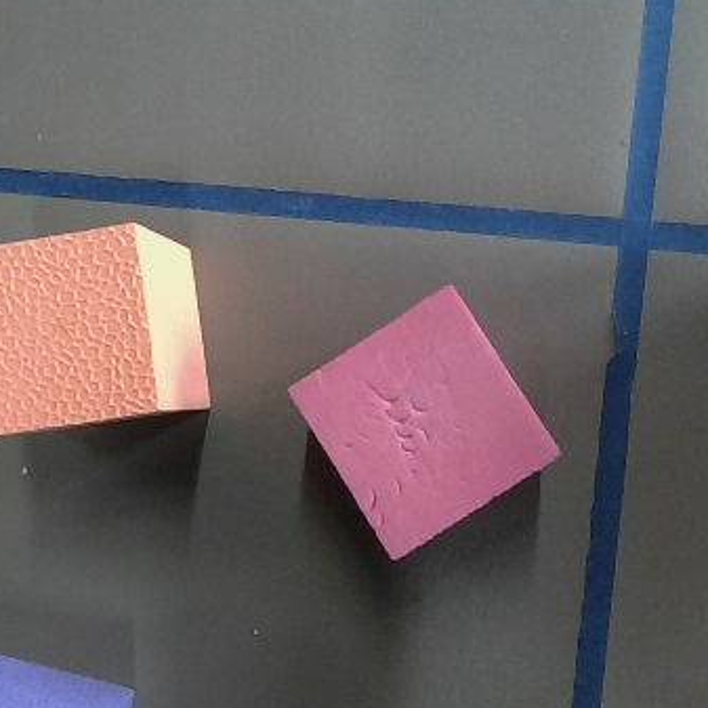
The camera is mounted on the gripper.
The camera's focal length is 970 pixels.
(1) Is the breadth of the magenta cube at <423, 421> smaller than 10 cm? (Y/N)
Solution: Y.
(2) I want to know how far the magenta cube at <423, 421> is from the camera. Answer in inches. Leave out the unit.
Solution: 11.5
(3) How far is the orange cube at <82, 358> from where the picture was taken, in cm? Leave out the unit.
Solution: 30.3
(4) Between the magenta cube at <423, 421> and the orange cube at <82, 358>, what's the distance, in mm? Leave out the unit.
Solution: 107
